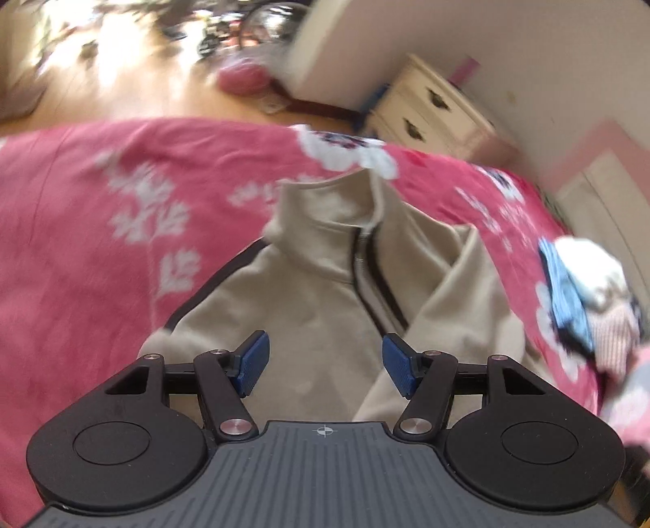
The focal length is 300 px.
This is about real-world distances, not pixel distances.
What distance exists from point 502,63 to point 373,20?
2.342 ft

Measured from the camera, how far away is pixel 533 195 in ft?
2.913

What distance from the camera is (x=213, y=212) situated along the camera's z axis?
0.275 meters

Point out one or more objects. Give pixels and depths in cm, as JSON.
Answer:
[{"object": "wooden floor", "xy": [122, 94], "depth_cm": 97.4}, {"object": "pink flowered bedspread", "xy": [81, 252], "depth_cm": 19.6}, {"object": "beige zip-up jacket", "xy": [325, 293], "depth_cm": 27.8}]

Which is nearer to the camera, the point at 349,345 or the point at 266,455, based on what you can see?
the point at 266,455

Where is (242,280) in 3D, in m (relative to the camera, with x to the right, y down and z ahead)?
(-0.067, 0.009, 0.238)

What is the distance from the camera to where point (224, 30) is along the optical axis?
4.307 feet

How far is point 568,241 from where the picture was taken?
71.4 centimetres

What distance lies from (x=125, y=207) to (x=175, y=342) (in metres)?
0.144

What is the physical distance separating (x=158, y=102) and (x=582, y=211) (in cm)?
186.6

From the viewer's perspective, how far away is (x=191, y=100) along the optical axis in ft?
3.730

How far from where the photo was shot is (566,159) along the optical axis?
0.945 m

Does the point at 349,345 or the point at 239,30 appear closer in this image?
the point at 349,345

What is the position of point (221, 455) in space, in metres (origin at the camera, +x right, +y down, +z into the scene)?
(-0.021, 0.038, 0.051)

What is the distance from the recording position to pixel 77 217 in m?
0.205

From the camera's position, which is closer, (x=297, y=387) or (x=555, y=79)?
(x=297, y=387)

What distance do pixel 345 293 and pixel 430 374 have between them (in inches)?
8.08

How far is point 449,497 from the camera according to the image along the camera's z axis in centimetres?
4.1
